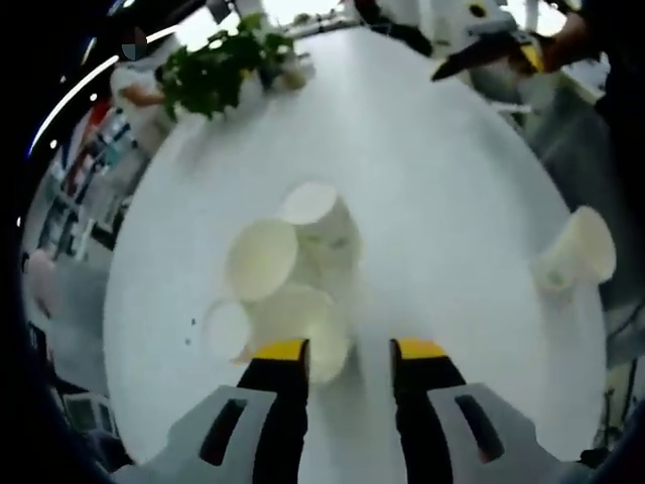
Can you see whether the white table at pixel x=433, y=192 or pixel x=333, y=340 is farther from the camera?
The white table at pixel x=433, y=192
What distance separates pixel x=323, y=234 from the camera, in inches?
7.0 inches
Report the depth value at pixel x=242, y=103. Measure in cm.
43.6 centimeters
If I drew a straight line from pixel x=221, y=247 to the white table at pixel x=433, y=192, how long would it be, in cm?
30.7 centimeters
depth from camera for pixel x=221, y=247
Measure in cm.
28.3 centimeters
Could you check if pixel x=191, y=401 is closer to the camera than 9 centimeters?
No
